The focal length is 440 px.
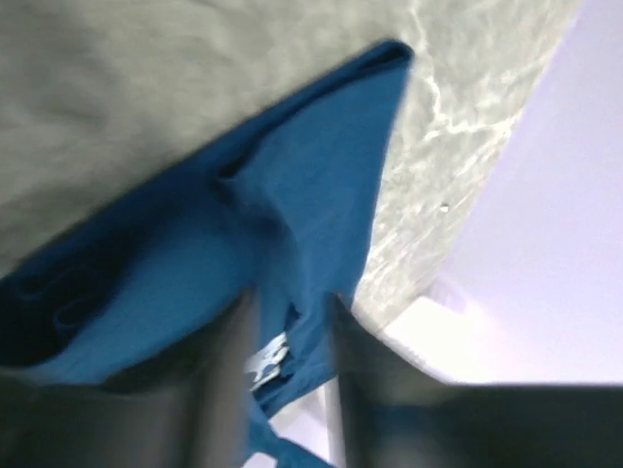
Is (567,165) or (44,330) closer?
(44,330)

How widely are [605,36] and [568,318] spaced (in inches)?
15.64

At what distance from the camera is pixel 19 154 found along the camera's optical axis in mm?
118

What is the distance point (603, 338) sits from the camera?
0.57 metres

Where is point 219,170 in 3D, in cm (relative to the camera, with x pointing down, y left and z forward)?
(-2.5, 3.6, 17.1)

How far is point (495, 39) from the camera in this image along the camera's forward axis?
0.895 feet

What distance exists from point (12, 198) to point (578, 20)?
1.310ft

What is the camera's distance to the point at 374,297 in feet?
1.91

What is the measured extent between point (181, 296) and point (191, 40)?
108mm

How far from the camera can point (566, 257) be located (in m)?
0.53

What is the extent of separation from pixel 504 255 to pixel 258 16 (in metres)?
0.58

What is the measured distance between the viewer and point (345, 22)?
170 millimetres

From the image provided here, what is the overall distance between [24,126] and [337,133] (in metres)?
0.13

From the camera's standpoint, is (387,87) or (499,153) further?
(499,153)

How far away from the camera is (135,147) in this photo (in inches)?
5.63

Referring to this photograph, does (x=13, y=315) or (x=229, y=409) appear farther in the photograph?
(x=13, y=315)

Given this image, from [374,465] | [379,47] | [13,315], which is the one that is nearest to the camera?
[374,465]

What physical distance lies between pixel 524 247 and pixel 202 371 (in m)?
0.58

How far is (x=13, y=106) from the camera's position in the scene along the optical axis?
108mm

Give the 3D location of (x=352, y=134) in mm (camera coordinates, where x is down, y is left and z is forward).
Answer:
(-50, -20, 220)

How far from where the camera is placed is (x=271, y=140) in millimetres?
177

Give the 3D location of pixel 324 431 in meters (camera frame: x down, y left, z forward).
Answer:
(0.445, -0.029, 0.970)

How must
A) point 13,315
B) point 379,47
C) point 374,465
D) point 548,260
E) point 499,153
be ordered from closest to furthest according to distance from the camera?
point 374,465 < point 13,315 < point 379,47 < point 499,153 < point 548,260
